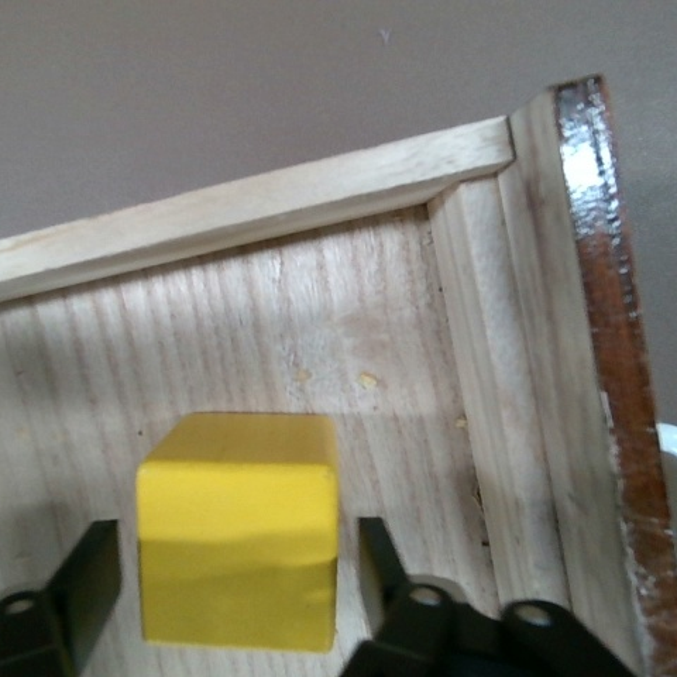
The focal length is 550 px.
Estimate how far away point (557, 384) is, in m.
0.123
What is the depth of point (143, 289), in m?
0.190
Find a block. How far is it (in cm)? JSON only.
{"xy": [237, 487], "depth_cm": 13.3}
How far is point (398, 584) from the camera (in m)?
0.118
